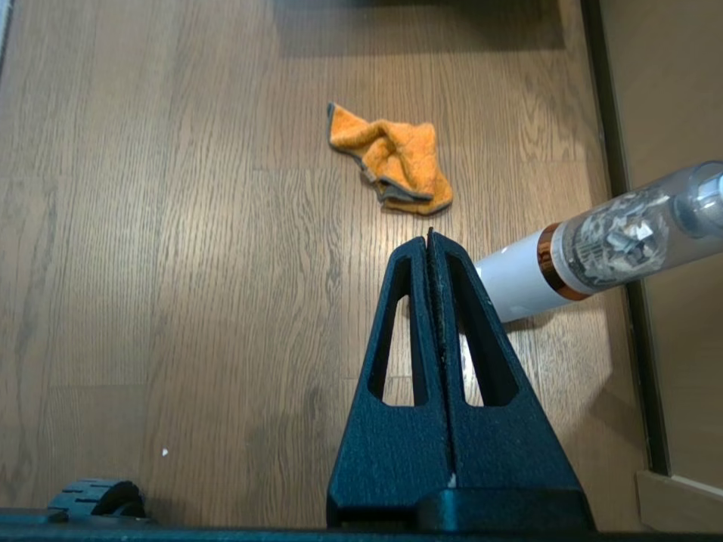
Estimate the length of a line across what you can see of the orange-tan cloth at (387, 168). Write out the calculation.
Physical size ≈ 10.9 cm
Opposite edges: (380, 202), (397, 122)
Size in the image = √((397 − 380)² + (202 − 122)²) = 82 px
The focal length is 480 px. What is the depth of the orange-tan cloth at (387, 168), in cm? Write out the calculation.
Depth = focal length × physical size ÷ size in the image = 480 × 10.9 ÷ 82 = 63.8 cm
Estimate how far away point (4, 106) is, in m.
0.716
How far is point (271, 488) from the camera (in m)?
0.583
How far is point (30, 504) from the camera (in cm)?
57.7
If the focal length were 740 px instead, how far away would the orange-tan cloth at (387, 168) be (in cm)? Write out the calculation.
Depth = focal length × physical size ÷ size in the image = 740 × 10.9 ÷ 82 = 98.4 cm
